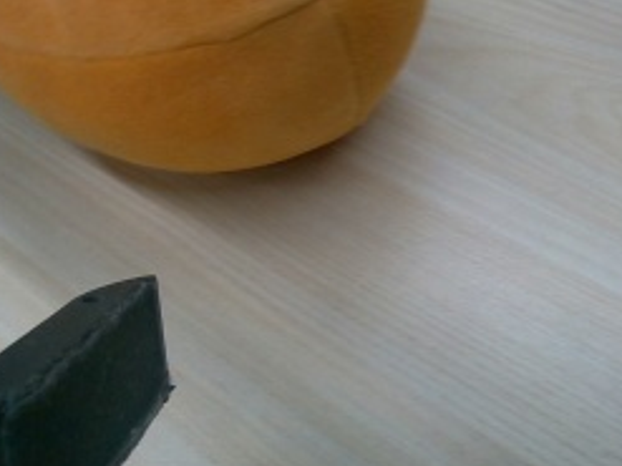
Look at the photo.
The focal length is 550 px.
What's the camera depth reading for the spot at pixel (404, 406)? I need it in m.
Approximately 0.129 meters.
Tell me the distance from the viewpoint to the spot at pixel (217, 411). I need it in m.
0.135 meters, roughly.
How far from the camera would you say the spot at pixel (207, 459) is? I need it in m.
About 0.129 meters.
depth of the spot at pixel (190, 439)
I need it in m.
The spot at pixel (190, 439) sits about 0.133 meters away.
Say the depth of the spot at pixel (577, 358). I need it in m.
The depth is 0.129 meters.
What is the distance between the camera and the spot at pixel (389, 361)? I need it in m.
I'd estimate 0.136 meters.
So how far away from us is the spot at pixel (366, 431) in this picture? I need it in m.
Depth: 0.127 meters.
